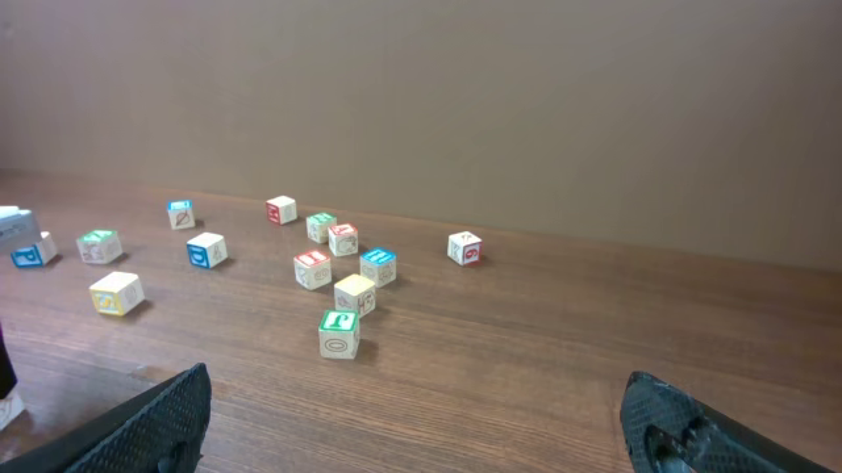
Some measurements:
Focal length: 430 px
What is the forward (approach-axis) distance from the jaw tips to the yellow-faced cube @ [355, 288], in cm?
28.5
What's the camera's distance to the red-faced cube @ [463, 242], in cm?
51.8
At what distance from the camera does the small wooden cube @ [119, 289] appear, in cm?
40.2
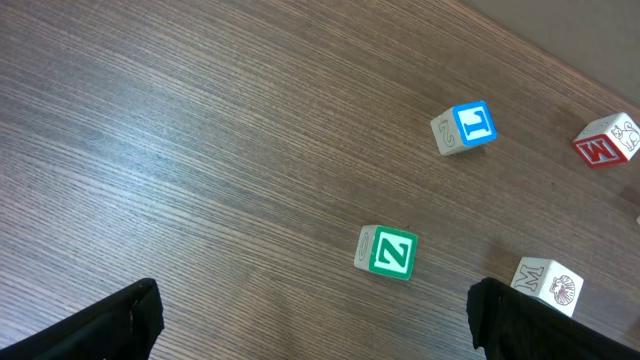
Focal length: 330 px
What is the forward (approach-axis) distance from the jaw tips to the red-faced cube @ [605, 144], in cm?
18.3
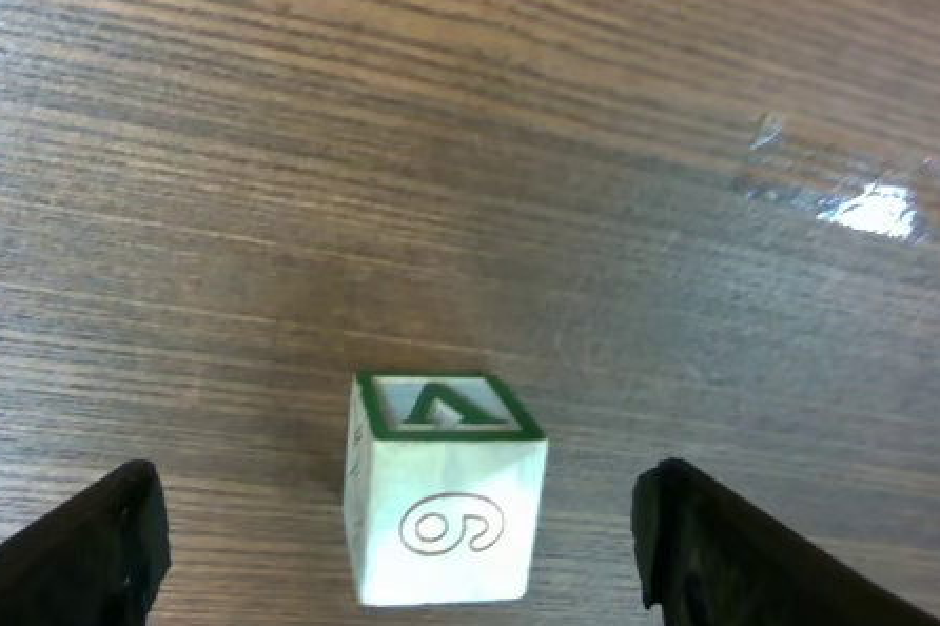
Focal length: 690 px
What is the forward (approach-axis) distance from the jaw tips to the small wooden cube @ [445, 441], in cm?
1.5
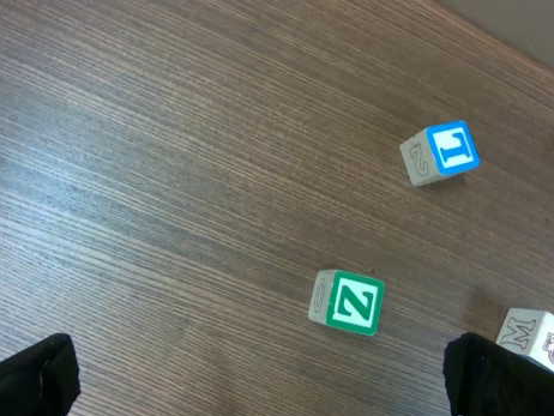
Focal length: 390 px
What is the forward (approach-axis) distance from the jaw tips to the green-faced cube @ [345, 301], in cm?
9.6
